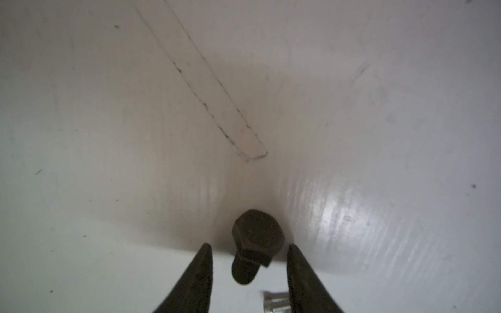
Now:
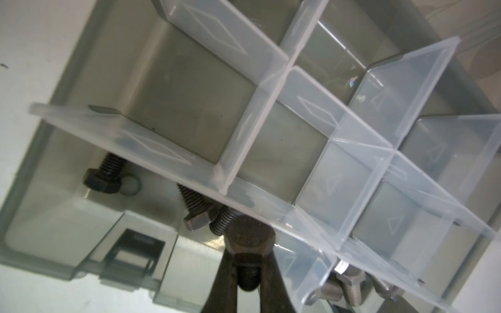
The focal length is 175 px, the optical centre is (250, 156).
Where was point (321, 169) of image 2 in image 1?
out of view
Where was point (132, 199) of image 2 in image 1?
out of view
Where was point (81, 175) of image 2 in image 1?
out of view
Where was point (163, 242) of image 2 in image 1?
out of view
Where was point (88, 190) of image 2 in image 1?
out of view
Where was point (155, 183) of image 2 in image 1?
out of view
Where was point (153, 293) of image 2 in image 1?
out of view
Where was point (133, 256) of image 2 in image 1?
out of view
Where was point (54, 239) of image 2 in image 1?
out of view
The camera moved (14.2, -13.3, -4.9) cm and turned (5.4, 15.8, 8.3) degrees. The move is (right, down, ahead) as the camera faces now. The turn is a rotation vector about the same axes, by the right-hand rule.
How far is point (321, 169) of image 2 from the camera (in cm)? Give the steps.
In image 1: out of view, so can't triangulate
Estimated depth ≈ 13.7 cm
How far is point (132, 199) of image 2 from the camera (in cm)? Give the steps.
In image 1: out of view, so can't triangulate
Estimated depth ≈ 12.3 cm
